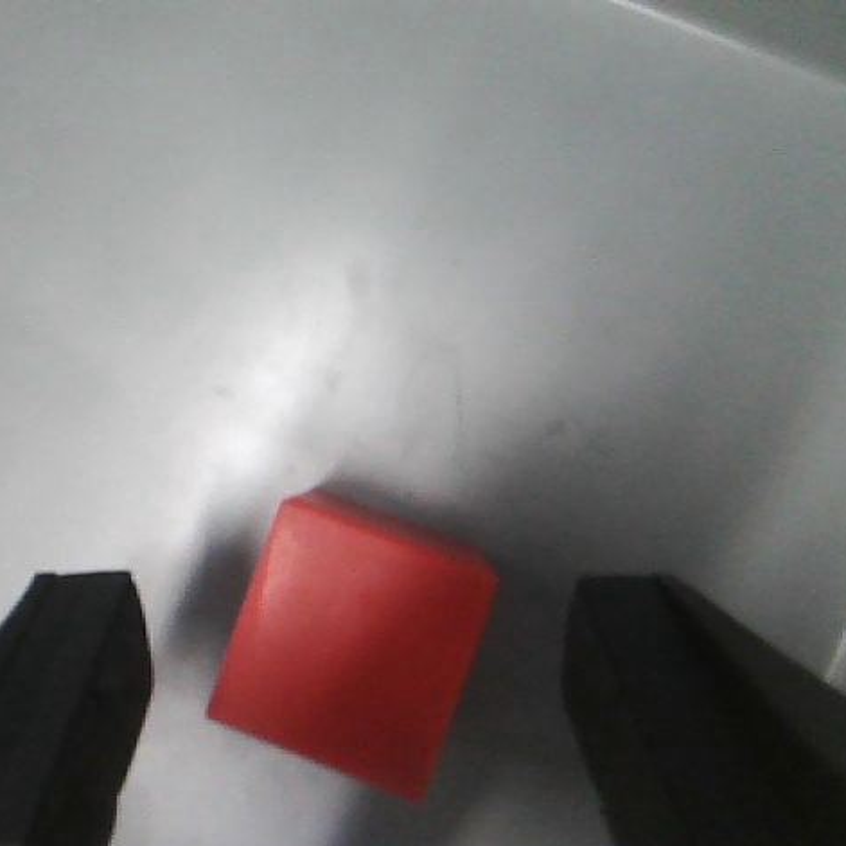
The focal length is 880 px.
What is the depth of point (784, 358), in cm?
16.2
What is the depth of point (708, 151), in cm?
16.5
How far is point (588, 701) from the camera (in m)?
0.10
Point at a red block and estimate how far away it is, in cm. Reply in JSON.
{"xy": [363, 615], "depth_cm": 13.0}
